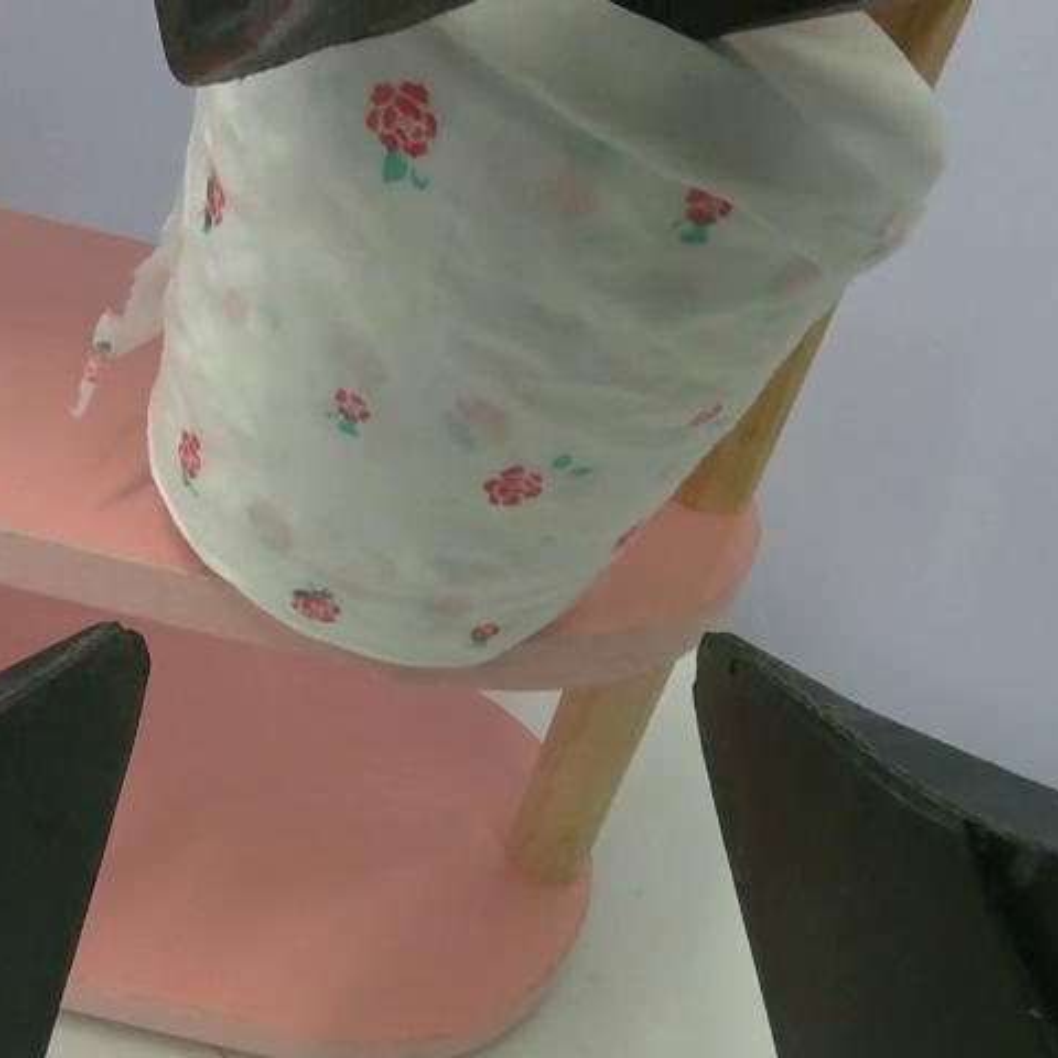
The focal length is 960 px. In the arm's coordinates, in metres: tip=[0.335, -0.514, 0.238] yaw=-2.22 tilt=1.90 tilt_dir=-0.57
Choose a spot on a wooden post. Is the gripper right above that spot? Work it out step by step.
Wooden post: at (605, 715)
Spot straight below the gripper: (413, 649)
Gap right in the image ≈ 0.075 m
Gap up in the image ≈ 0.106 m (measured parallel to the ground, though from here the point appears below the landing spot)
Image right, in the arm's axes = (cos(yaw), sin(yaw)) = (cos(-2.22), sin(-2.22)) = (-0.605, -0.797)
Image up, in the arm's axes = (-sin(yaw), cos(yaw)) = (0.797, -0.605)
Move = gap right × image right + gap up × image up = 0.075 × (-0.605, -0.797) + 0.106 × (0.797, -0.605) = (0.039, -0.124) m
Target = tip + move = (0.335, -0.514) + (0.039, -0.124) = (0.374, -0.638) m
Length of the move = √(0.039² + (-0.124)²) = 0.130 m
Lined up (within 0.02 m)? 0.130 ≥ 0.02, so no
